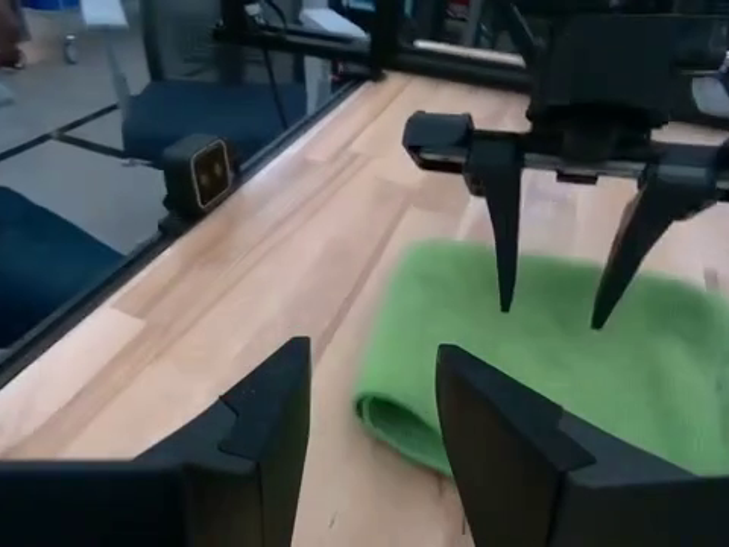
Need the closer of the spot at (542, 110) and the spot at (372, 193) to the camera.
Options: the spot at (542, 110) | the spot at (372, 193)
=> the spot at (542, 110)
Estimate the camera's range to the spot at (383, 395).
Options: 22.7 centimeters | 12.7 centimeters
=> 22.7 centimeters
In this picture, how far from the camera is the spot at (110, 90)?
Options: 59.1 centimeters | 27.8 centimeters | 125.9 centimeters | 268.0 centimeters
=> 268.0 centimeters
